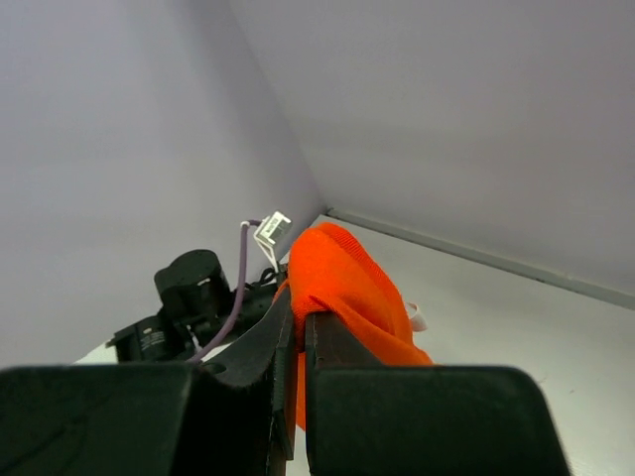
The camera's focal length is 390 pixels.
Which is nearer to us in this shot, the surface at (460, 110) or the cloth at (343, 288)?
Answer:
The cloth at (343, 288).
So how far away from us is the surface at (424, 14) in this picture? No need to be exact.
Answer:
Maybe 56 centimeters.
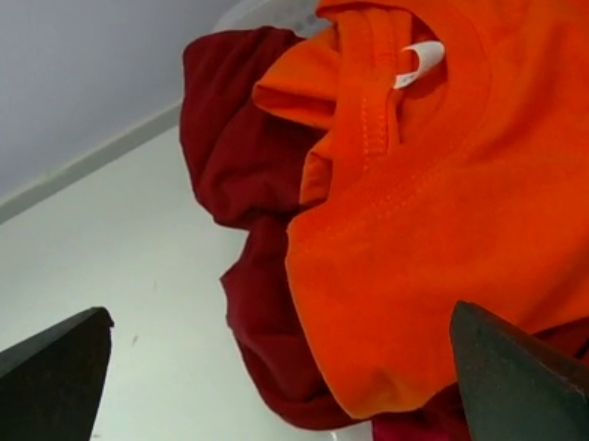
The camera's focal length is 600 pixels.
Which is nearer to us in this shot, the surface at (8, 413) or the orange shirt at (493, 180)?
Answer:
The surface at (8, 413).
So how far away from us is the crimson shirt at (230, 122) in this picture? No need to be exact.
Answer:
Maybe 34 centimeters.
